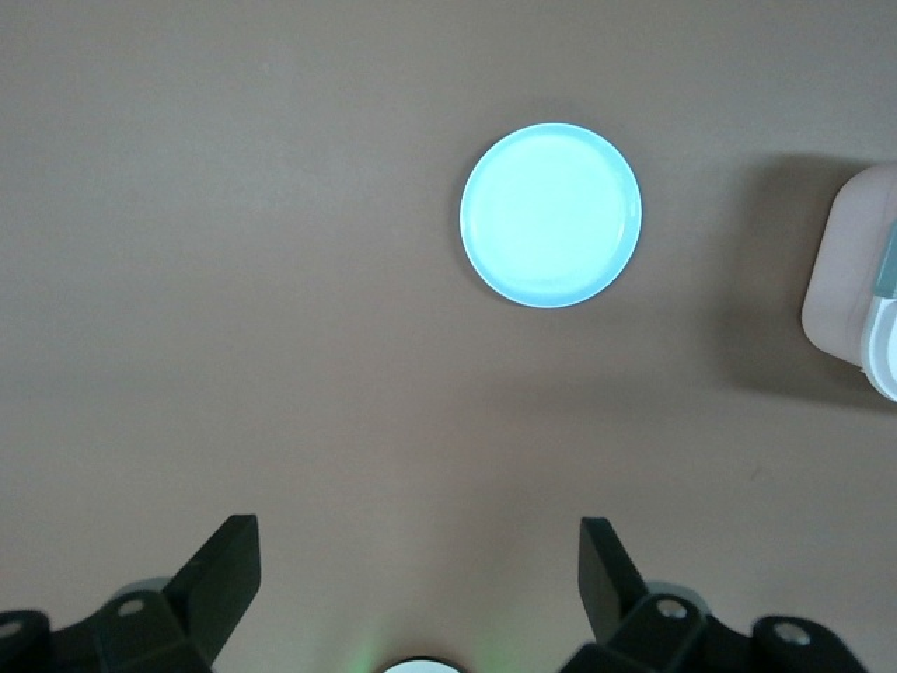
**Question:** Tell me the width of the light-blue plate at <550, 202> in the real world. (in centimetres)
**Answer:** 18.6 cm.

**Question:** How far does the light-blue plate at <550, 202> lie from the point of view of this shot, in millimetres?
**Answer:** 566 mm.

